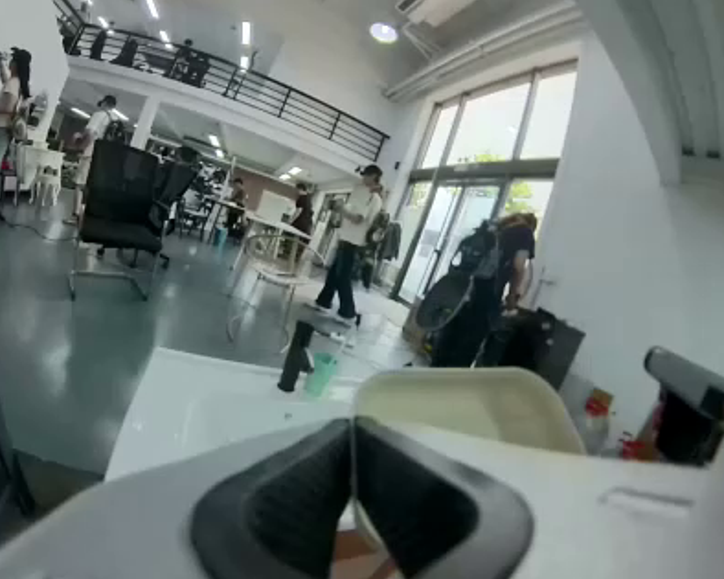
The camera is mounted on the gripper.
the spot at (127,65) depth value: 11.5 feet
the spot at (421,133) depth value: 17.8 feet
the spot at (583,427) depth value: 6.3 feet
